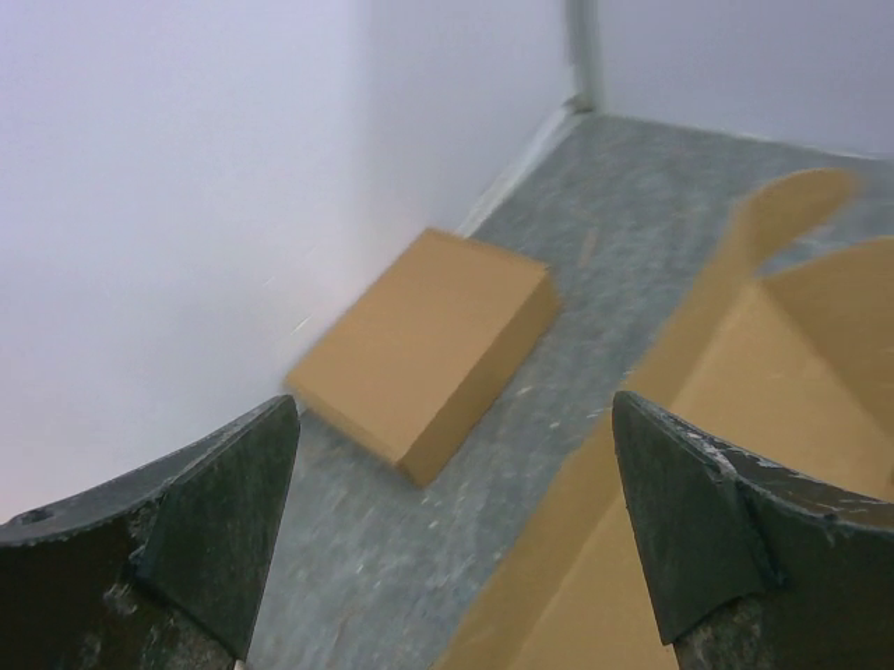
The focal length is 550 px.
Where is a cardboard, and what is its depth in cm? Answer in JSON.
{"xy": [408, 370], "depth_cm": 55.4}
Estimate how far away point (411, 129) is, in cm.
63.0
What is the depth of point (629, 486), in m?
0.13
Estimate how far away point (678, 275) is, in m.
0.61
